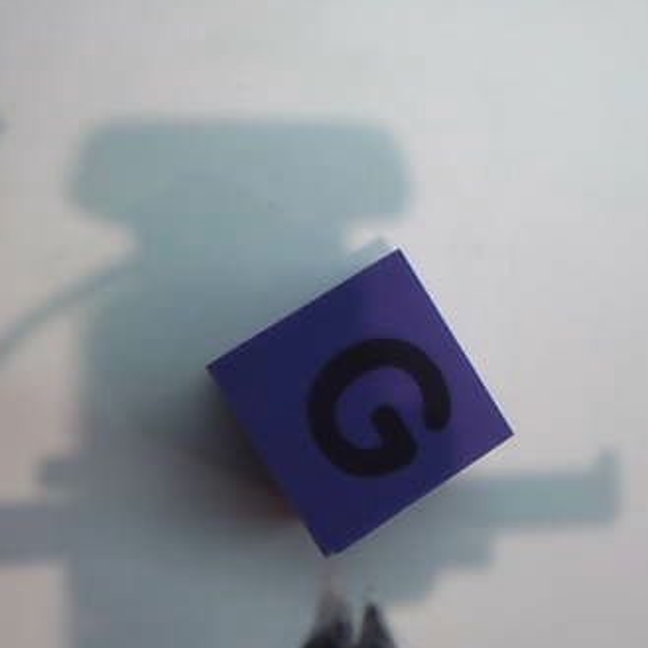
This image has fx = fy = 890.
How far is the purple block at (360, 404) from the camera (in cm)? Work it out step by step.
Real span ≈ 5.0 cm
Edges: (267, 461), (458, 344)
Apparent span = √((458 - 267)² + (461 - 344)²) = 224 px
Distance from the camera = focal length × real span / apparent span = 890 × 5.0 / 224 = 19.9 cm
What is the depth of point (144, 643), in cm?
23.5
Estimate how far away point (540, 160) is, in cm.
26.3
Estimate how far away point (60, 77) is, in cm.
24.0
